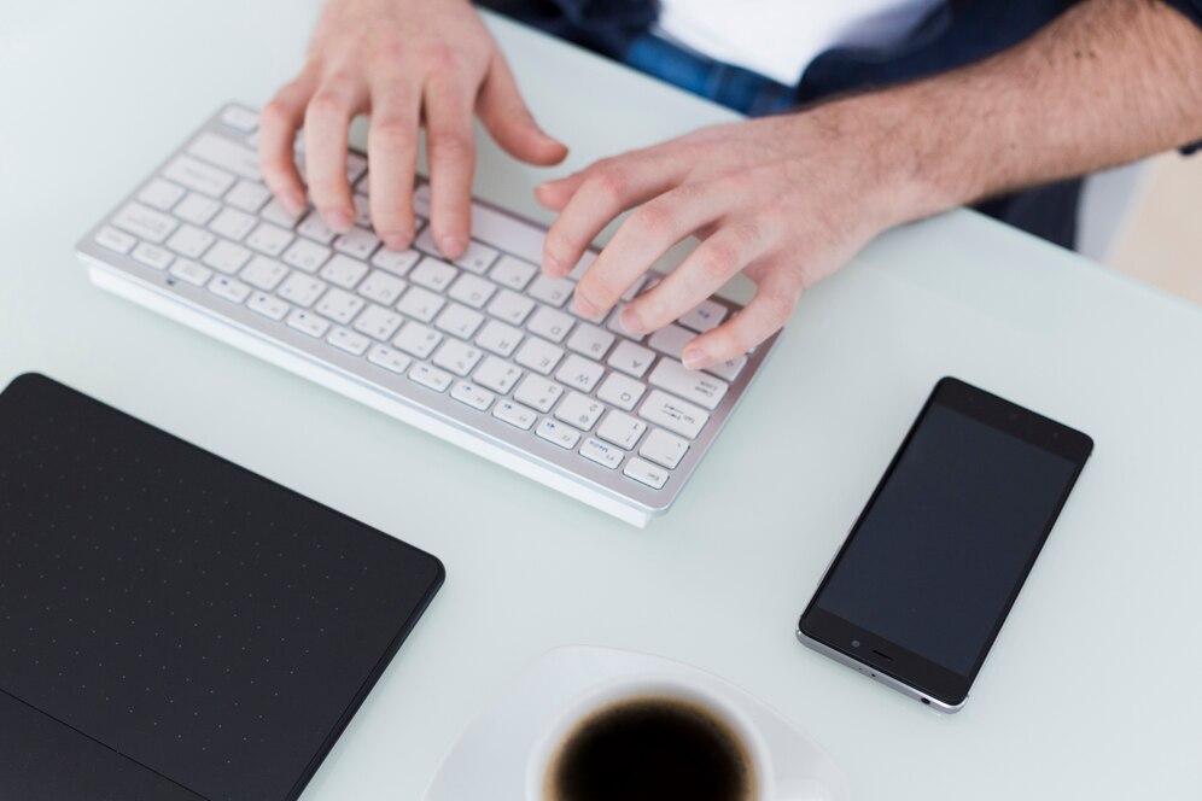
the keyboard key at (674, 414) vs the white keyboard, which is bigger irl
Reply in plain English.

The white keyboard is bigger.

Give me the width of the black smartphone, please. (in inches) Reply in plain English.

2.8 inches

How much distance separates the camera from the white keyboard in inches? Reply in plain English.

I'd say 29.5 inches.

